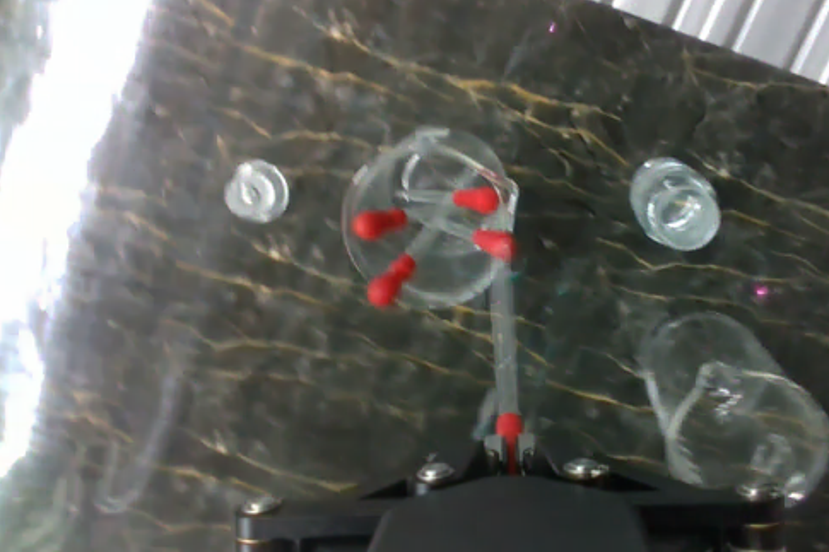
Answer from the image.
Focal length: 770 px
Operator: Edge to edge, how wide is the small vial at pixel x=676, y=207?
1: 29.0 cm
2: 15.6 cm
3: 4.5 cm
4: 8.4 cm
Robot: 3: 4.5 cm
Operator: Q: distance between the small vial at pixel x=676, y=207 and the red bulb at pixel x=477, y=199?
1: 23.0 cm
2: 11.5 cm
Robot: 2: 11.5 cm
